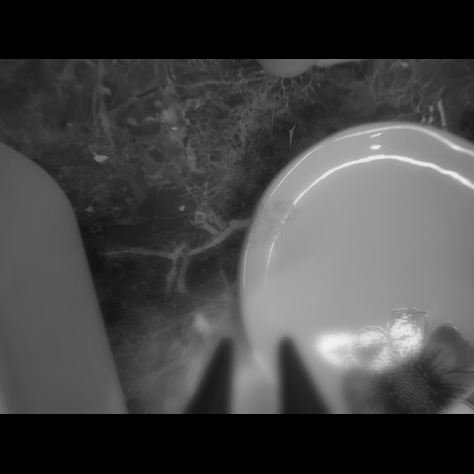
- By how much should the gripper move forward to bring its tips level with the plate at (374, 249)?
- around 6.4 cm
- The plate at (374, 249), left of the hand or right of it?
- right
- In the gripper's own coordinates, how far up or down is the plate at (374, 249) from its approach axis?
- up: 1.4 cm
